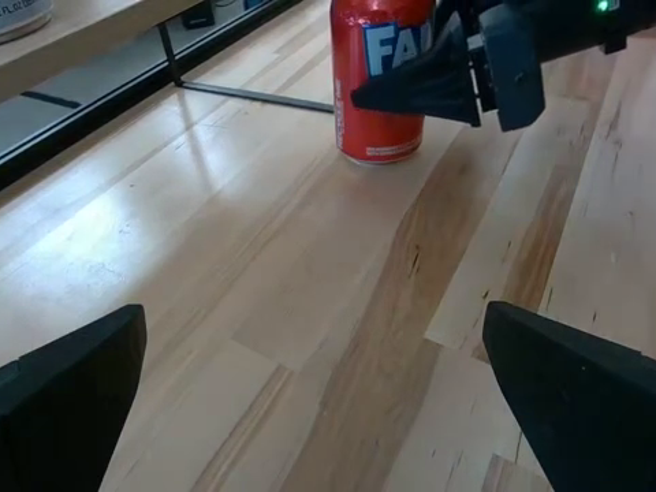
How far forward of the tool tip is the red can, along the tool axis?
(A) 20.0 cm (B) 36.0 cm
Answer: A
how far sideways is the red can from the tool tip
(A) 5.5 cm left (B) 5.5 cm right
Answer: B
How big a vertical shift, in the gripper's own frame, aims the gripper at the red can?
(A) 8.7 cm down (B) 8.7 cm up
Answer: B
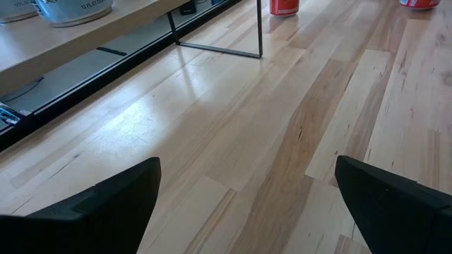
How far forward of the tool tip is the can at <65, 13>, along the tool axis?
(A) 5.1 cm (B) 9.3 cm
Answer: B
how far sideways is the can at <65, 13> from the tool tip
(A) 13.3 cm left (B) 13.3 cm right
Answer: A
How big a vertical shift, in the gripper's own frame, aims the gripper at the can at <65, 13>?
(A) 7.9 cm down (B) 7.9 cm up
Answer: B
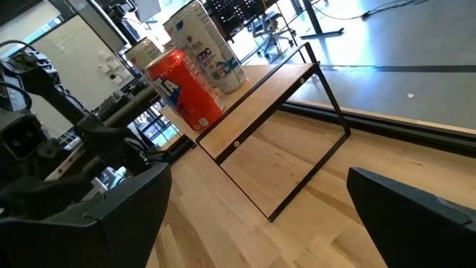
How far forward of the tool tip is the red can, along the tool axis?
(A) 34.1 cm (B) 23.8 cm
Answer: B
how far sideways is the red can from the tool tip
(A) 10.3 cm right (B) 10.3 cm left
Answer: B
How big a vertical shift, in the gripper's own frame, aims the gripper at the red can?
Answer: 1.7 cm up
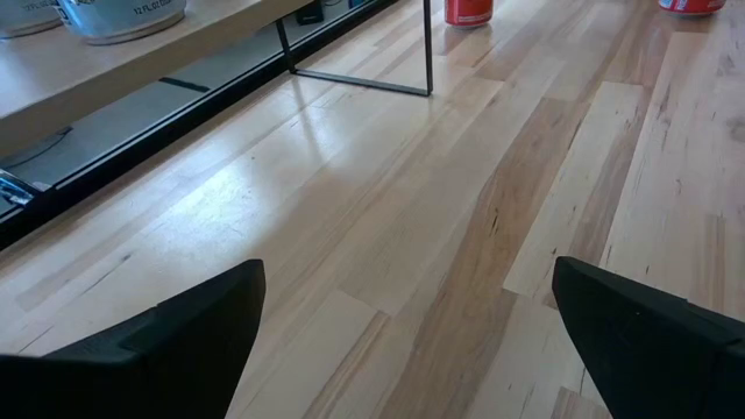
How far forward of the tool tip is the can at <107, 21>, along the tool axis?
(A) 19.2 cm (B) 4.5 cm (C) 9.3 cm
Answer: C
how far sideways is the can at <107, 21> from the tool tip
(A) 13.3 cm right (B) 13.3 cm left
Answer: B
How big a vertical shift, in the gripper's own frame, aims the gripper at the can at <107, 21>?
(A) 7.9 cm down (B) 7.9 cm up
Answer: B
